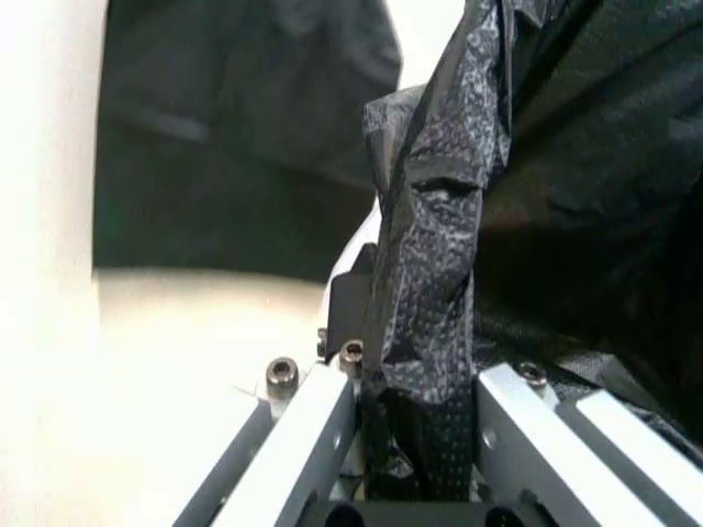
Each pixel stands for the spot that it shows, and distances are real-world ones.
- Any idea how far the point at (32, 280) is from the point at (54, 144)?
- 10.8 centimetres
- please estimate depth for the point at (320, 125)
- 40.6 centimetres
- What distance separates the point at (55, 401) from the point at (282, 461)?
- 46.9 centimetres
